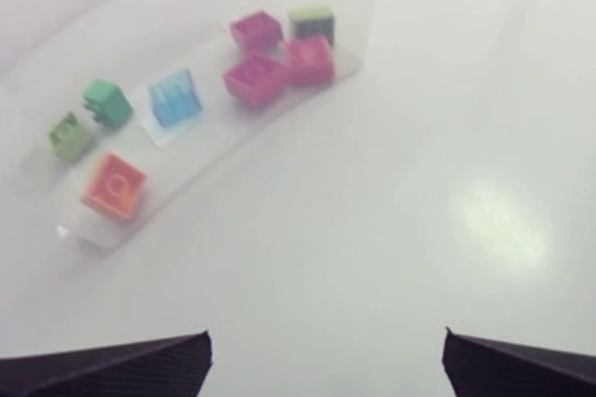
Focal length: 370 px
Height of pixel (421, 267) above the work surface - 0.0 centimeters
